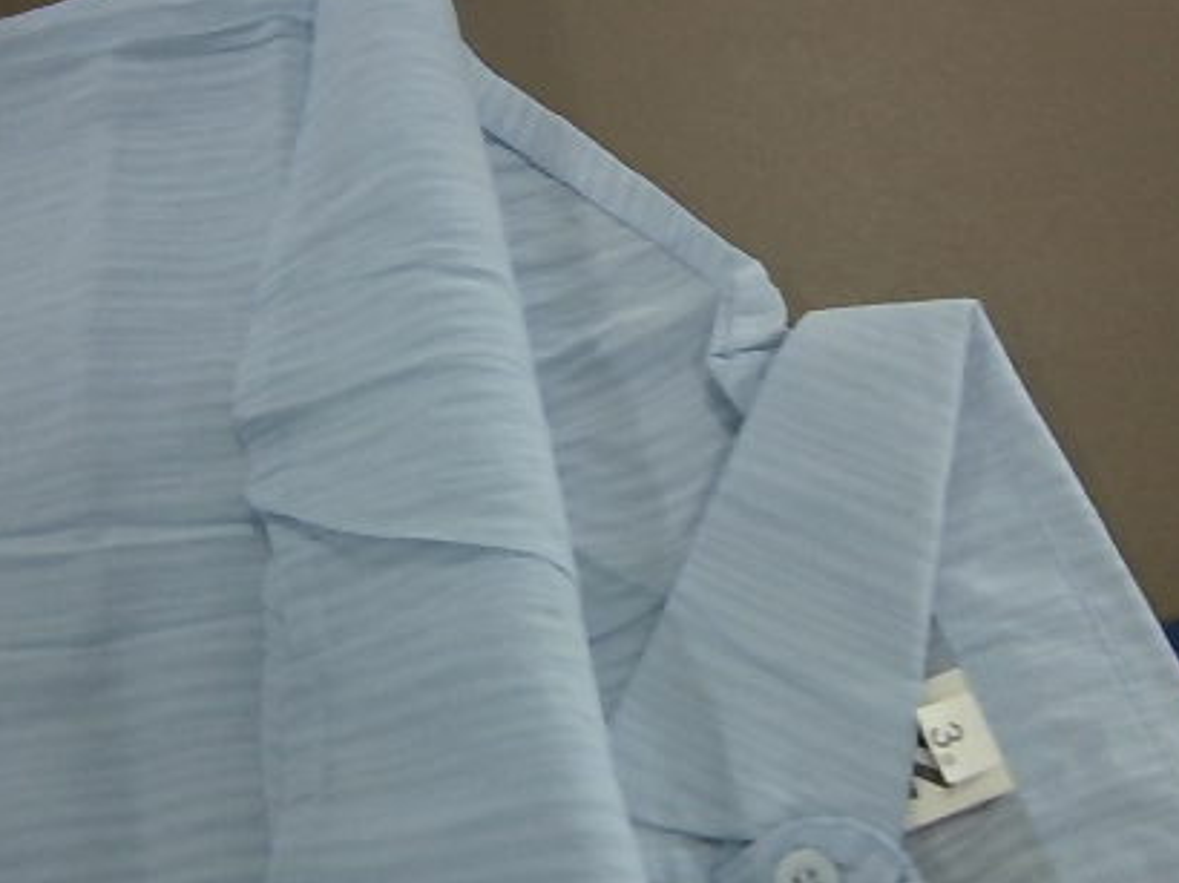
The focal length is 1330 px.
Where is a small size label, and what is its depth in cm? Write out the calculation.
Location: (959, 772)
Endpoints: (920, 705), (962, 809)
Apparent size = √((962 − 920)² + (809 − 705)²) = 112 px
Physical size ≈ 2.1 cm
Depth = focal length × physical size / apparent size = 1330 × 2.1 / 112 = 24.9 cm
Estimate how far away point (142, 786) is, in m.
0.273
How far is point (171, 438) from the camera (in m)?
0.316
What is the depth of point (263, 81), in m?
0.366
